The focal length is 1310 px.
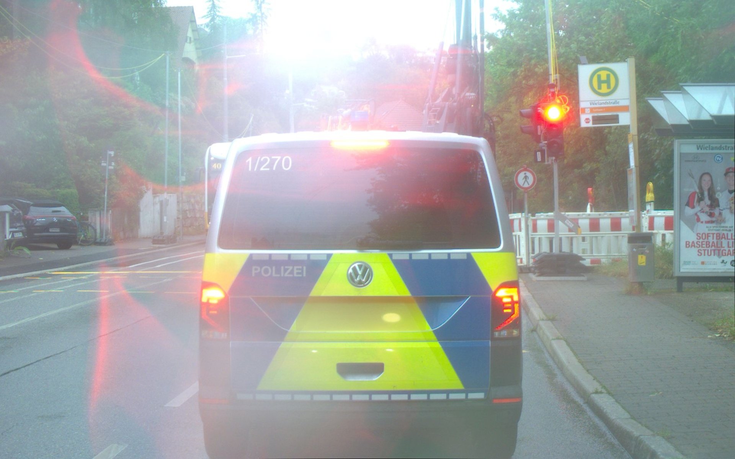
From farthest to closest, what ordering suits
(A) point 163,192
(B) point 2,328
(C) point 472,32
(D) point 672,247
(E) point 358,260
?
1. (C) point 472,32
2. (A) point 163,192
3. (D) point 672,247
4. (B) point 2,328
5. (E) point 358,260

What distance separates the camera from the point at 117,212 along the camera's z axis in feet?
133

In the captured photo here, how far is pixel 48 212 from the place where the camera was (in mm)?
36507

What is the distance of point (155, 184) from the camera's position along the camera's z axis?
46.5 metres

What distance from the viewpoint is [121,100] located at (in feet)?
144

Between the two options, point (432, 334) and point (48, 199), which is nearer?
point (432, 334)

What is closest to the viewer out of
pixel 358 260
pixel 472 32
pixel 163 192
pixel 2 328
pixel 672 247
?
pixel 358 260

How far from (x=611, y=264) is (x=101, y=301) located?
9597 millimetres

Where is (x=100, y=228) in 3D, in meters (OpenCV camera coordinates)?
(-8.20, 0.13, 40.74)

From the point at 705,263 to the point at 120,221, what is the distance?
26.6m

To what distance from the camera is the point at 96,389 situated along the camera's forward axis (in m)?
10.9

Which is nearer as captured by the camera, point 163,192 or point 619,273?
point 619,273

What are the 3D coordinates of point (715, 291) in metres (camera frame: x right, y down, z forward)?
(5.17, 0.97, 19.38)

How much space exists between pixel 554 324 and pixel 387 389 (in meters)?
8.52

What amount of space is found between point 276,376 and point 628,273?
54.4ft

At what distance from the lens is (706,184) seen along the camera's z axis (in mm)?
18966

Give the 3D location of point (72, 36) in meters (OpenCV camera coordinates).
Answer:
(-10.85, -6.96, 48.67)

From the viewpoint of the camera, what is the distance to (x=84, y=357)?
1295 centimetres

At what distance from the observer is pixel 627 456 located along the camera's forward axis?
8160mm

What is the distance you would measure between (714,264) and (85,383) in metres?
10.8

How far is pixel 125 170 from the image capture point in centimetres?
4059

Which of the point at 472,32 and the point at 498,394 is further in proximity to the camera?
the point at 472,32

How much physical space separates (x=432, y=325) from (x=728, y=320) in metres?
8.98
